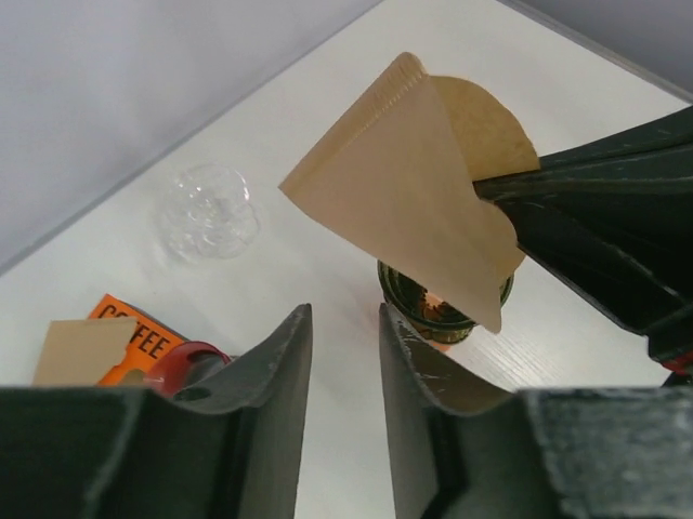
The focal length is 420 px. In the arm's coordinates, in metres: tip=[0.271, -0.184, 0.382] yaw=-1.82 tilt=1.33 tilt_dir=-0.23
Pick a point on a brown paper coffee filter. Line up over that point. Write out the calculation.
Brown paper coffee filter: at (401, 184)
Where the gripper would land: (373, 418)
Gap right in the image ≈ 0.020 m
Gap up in the image ≈ 0.028 m
Image right, in the arm's axes = (cos(yaw), sin(yaw)) = (cos(-1.82), sin(-1.82)) = (-0.247, -0.969)
Image up, in the arm's axes = (-sin(yaw), cos(yaw)) = (0.969, -0.247)
Move = gap right × image right + gap up × image up = 0.020 × (-0.247, -0.969) + 0.028 × (0.969, -0.247) = (0.022, -0.026) m
New position = tip + move = (0.271, -0.184) + (0.022, -0.026) = (0.293, -0.210) m
Distance to move = √(0.022² + (-0.026)²) = 0.034 m
Lined up to begin with (within 0.02 m)? 0.034 ≥ 0.02, so no
